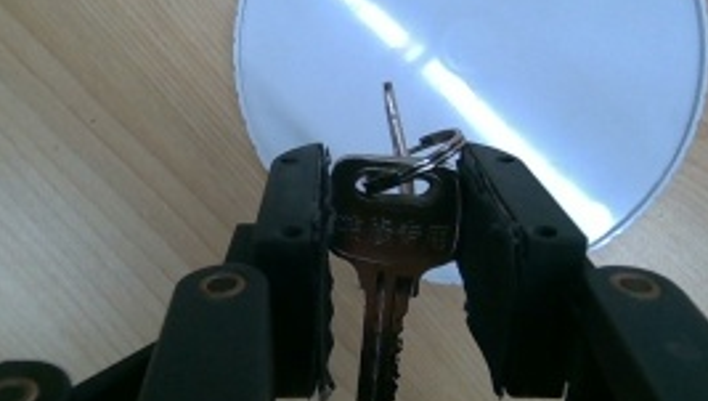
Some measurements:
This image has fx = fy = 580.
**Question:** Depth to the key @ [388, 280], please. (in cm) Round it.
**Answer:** Depth: 10 cm.

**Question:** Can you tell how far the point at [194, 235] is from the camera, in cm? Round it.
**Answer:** Estimated at 22 cm.

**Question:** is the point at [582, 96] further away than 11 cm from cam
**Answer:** Yes

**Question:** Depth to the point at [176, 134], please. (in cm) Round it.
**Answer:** The camera is 22 cm from the point at [176, 134].

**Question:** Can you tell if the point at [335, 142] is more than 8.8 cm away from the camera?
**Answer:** Yes

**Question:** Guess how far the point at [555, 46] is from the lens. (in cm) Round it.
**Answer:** Roughly 21 cm.

